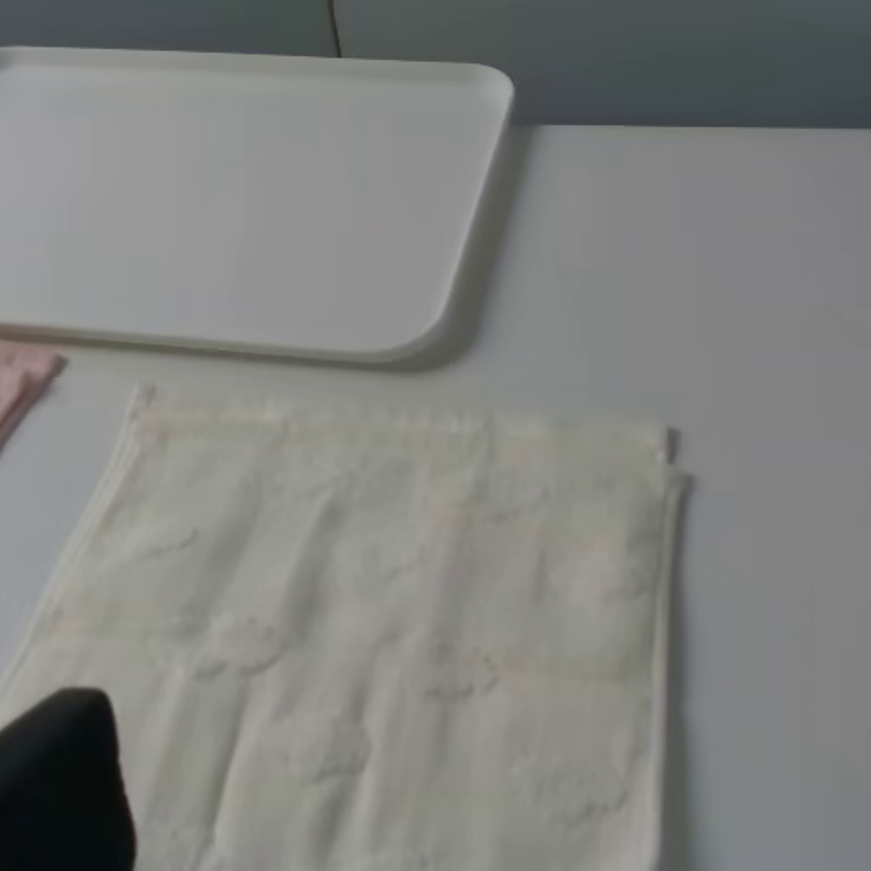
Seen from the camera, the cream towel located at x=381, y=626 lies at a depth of 408 millimeters.
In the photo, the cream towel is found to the left of the gripper.
